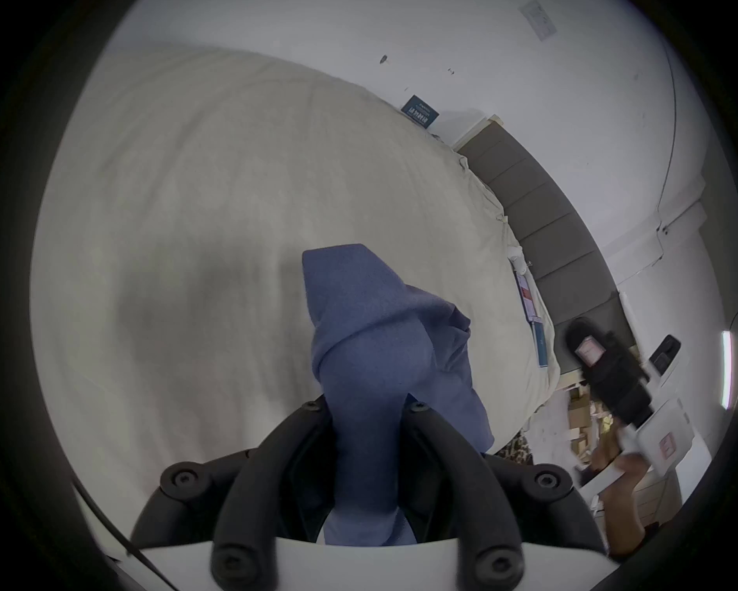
What's the range from the camera to the point at (440, 262)?
0.329 m.

What's the range from the camera to the point at (439, 246)?
0.347 m.

What's the range from the camera to the point at (371, 166)?
0.325 m.

What's the range from the camera to the point at (256, 363)?
0.136 m.

What's the range from the camera to the point at (461, 138)?
0.928 m.

What's the range from the camera to the point at (398, 238)?
0.285 m.

How far into the scene is the point at (489, 234), counting from the camera?
0.552 m.

